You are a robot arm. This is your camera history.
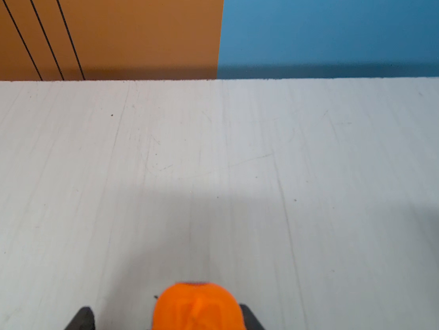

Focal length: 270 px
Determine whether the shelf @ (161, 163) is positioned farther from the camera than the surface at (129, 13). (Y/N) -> N
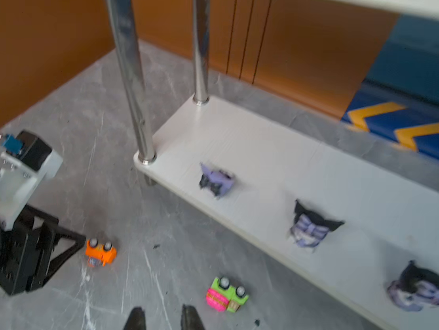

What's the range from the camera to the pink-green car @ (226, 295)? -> 35.5 centimetres
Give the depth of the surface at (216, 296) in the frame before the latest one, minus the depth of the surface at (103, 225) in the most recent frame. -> -33.8 centimetres
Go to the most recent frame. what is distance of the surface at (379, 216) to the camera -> 40.0 centimetres
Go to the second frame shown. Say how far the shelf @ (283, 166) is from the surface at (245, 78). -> 32.5 centimetres
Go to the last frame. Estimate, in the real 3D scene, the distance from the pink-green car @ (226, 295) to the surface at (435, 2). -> 32.2 centimetres
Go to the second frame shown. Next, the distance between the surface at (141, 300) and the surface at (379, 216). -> 33.4 centimetres
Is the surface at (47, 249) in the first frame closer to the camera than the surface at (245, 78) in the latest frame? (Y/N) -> Y
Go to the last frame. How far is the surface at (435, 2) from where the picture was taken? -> 14.1 centimetres
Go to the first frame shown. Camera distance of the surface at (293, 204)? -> 13.5 centimetres
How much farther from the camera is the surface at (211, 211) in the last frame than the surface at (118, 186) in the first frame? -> 25.1 centimetres
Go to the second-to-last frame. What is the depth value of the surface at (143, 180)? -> 13.4 centimetres
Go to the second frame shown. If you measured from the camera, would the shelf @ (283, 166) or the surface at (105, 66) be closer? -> the shelf @ (283, 166)
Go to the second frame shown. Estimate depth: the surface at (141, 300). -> 35.8 centimetres
